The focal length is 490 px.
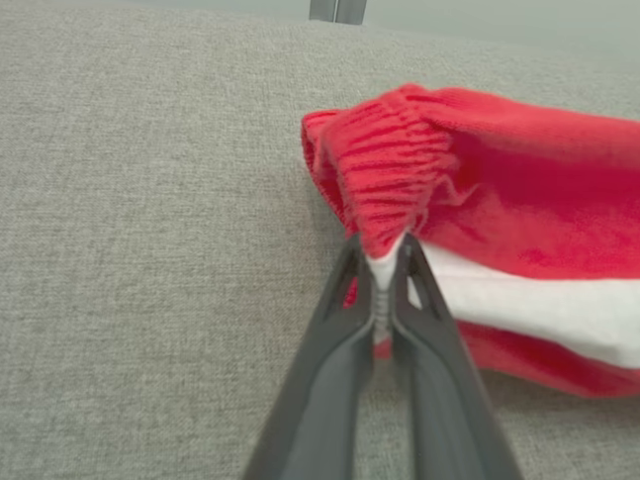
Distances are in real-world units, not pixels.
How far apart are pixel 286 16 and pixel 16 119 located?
487 mm

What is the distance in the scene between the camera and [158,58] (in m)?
0.25

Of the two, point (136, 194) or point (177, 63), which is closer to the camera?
point (136, 194)

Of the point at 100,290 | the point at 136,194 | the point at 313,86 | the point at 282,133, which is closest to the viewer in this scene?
the point at 100,290

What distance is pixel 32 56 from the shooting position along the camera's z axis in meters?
0.24

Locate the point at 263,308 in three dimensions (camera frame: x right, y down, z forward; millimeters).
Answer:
(-17, 21, 154)

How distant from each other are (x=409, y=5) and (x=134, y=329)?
605 mm

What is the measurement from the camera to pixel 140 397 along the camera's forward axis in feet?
0.44

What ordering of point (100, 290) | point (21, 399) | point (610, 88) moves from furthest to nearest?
point (610, 88) > point (100, 290) > point (21, 399)

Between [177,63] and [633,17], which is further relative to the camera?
[633,17]

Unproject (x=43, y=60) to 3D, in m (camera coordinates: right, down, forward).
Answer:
(-0.132, -0.086, 0.237)

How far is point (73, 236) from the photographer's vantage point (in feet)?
0.54

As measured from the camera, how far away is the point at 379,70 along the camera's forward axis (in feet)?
0.90

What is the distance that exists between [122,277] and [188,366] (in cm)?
3.8

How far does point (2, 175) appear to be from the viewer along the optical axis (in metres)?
0.18

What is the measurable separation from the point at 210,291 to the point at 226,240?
2.1 cm

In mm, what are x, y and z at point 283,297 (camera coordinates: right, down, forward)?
(-11, 18, 157)

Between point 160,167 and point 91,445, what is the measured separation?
0.339ft

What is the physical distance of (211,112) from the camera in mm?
221

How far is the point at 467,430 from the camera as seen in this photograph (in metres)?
0.06

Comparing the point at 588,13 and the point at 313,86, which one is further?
the point at 588,13

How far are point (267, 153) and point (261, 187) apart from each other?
2.1cm

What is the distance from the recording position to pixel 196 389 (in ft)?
0.45
